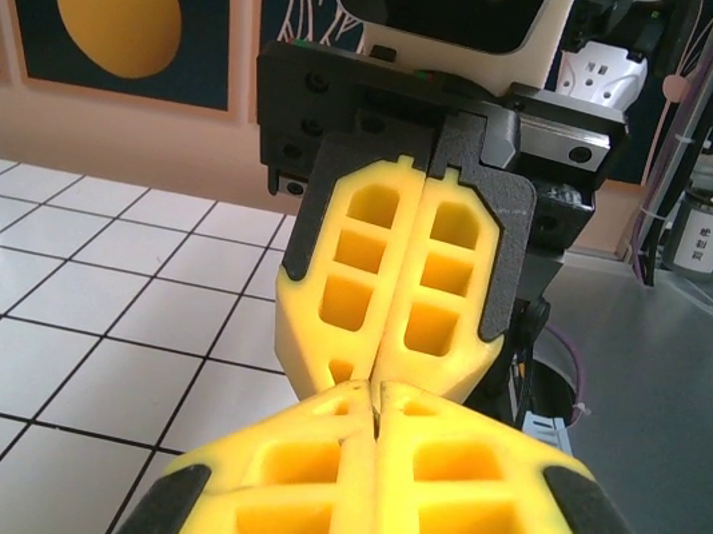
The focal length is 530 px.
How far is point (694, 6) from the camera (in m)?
0.413
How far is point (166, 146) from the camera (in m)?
0.790
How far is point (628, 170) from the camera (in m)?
0.714
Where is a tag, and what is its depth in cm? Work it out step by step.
Location: (705, 232)
Endpoints: (692, 270), (711, 215)
Apparent span = sqrt((711 - 692)^2 + (270 - 215)^2) = 58 px
Actual span ≈ 8.0 cm
Depth = focal length * actual span / apparent span = 530 * 8.0 / 58 = 73.1 cm
